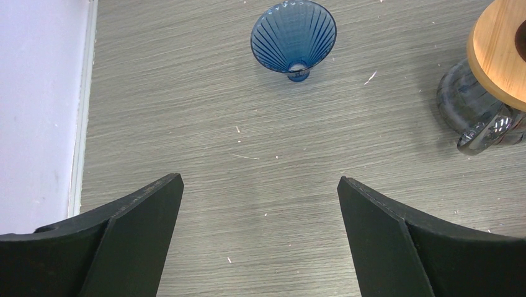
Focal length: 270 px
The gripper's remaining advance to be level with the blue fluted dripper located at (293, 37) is 23.8 cm.
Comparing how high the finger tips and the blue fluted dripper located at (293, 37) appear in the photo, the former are lower.
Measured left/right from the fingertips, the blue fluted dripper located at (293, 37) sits 4.0 cm to the right.
